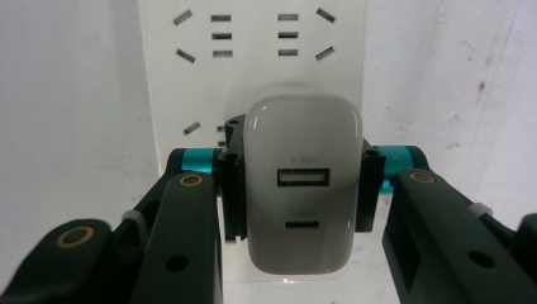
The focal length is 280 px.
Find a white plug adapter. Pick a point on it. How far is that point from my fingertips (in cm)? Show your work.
Where the fingertips would meet: at (289, 167), depth ≈ 11.2 cm
White plug adapter: at (303, 128), depth ≈ 6.2 cm
Ahead = object depth − fingertip depth = 6.2 − 11.2 = -5.0 cm
Right of the fingertips ≈ -0.1 cm
Down from the fingertips ≈ -1.2 cm
Straight-line distance = √(ahead² + right² + down²) = √((-5.0)² + (-0.1)² + (-1.2)²) = 5.1 cm
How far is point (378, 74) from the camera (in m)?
0.137
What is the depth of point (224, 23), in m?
0.103
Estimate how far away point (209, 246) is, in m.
0.050
